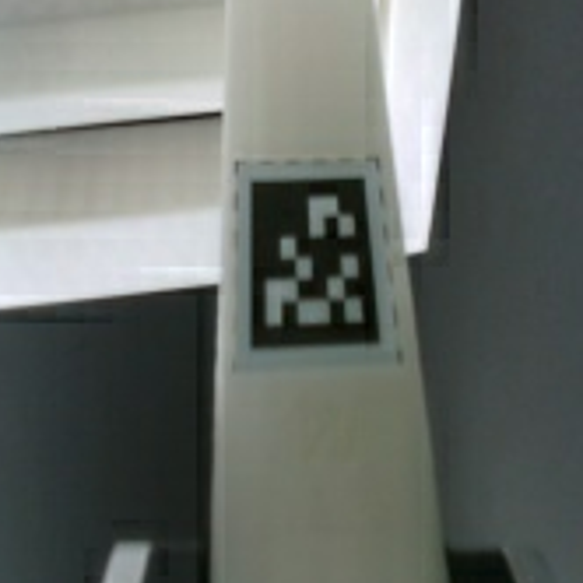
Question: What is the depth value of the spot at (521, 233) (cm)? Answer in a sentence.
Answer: In camera coordinates, the spot at (521, 233) has a depth of 24.3 cm.

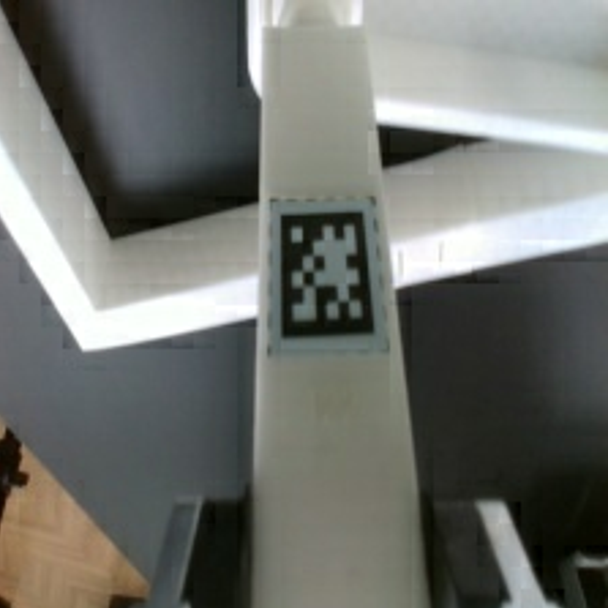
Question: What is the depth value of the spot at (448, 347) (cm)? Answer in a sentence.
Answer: In camera coordinates, the spot at (448, 347) has a depth of 30.7 cm.

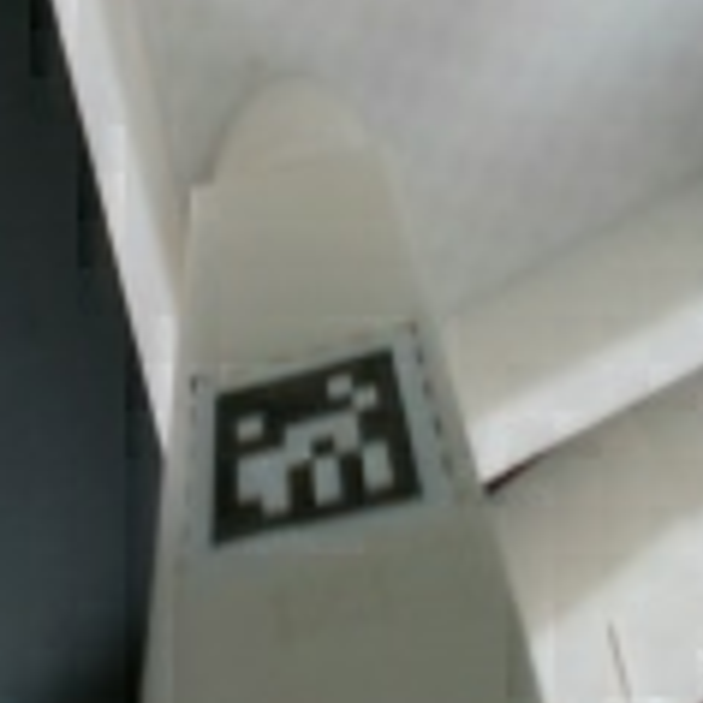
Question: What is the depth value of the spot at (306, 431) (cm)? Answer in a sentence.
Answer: In camera coordinates, the spot at (306, 431) has a depth of 9.6 cm.

